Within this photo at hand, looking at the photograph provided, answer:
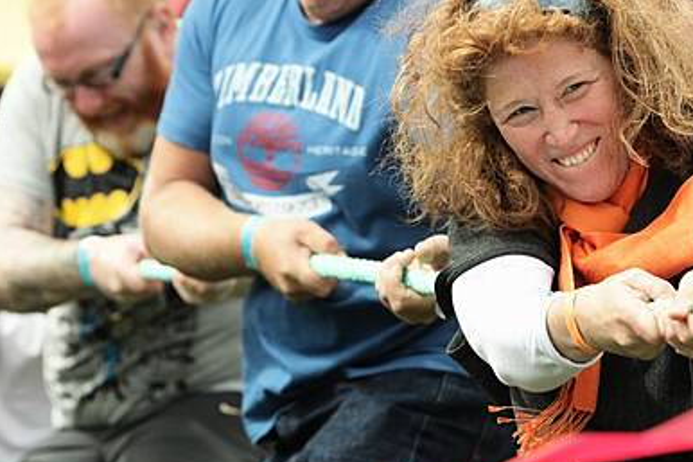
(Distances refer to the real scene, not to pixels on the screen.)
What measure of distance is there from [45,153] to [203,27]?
1.24 metres

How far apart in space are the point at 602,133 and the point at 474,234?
1.05ft

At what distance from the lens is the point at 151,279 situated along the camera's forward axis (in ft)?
25.7

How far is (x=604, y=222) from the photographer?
524cm

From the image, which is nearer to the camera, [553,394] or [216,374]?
[553,394]

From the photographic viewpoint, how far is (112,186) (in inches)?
334

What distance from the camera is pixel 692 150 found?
5.22 metres

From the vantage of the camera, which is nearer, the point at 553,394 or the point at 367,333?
the point at 553,394

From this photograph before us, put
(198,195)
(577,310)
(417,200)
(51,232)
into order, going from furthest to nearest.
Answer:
1. (51,232)
2. (198,195)
3. (417,200)
4. (577,310)

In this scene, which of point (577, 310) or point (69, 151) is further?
point (69, 151)

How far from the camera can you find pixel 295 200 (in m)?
6.92

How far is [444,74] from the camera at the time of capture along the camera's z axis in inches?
212

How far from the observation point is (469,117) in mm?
5431

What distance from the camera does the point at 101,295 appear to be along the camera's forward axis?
839cm

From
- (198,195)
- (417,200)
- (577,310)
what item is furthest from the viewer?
(198,195)

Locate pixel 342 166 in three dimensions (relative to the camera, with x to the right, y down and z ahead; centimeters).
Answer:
(-1, -13, 675)

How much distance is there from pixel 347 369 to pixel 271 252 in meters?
0.41

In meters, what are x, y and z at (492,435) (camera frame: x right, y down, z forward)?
(0.29, 0.41, 6.77)

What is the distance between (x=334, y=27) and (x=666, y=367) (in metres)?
2.00

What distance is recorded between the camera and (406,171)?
19.7 feet

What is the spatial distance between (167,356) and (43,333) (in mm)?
1493

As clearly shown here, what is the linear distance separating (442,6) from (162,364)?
3.06m

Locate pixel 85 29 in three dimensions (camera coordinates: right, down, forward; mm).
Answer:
(-623, -480, 8168)
